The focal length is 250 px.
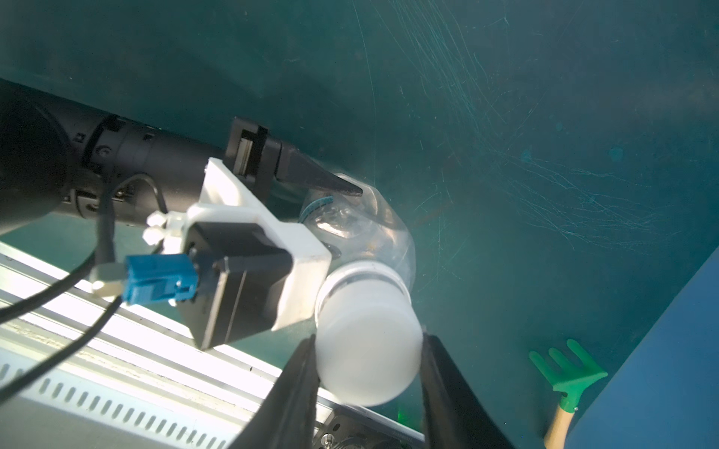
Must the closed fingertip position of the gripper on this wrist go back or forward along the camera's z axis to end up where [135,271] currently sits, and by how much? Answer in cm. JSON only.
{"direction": "back", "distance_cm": 1.9}

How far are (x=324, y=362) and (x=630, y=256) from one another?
17.32 inches

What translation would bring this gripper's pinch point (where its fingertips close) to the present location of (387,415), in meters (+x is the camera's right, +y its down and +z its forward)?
(0.034, 0.191, 0.224)

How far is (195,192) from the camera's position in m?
0.15

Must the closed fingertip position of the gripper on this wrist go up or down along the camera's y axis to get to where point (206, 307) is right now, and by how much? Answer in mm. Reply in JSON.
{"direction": "up", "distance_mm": 20}

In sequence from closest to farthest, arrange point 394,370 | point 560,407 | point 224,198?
point 394,370, point 224,198, point 560,407

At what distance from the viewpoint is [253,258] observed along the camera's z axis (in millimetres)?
88

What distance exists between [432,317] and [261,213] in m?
0.26

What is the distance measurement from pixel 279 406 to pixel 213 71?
0.778 feet

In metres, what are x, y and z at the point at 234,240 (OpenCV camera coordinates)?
(-0.045, 0.010, 0.091)

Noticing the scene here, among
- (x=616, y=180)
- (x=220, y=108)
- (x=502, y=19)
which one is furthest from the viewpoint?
(x=616, y=180)

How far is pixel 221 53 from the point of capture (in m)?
0.21

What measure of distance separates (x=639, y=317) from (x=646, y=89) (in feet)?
0.95

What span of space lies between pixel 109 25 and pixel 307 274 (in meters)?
0.25

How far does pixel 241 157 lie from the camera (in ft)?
0.49

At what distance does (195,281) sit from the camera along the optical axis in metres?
0.09

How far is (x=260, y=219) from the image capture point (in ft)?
0.35

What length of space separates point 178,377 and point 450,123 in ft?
1.22

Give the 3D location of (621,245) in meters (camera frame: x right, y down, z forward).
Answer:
(0.337, 0.043, 0.324)

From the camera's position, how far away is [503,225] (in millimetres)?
289

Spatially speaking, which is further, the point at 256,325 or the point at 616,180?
the point at 616,180

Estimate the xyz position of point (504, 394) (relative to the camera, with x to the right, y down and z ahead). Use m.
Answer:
(0.198, 0.235, 0.345)

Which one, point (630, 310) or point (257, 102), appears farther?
point (630, 310)

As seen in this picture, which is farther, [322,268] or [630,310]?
[630,310]

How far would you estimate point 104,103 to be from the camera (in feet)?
0.67

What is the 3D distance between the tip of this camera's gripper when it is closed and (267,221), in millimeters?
62

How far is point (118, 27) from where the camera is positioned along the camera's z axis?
0.638 ft
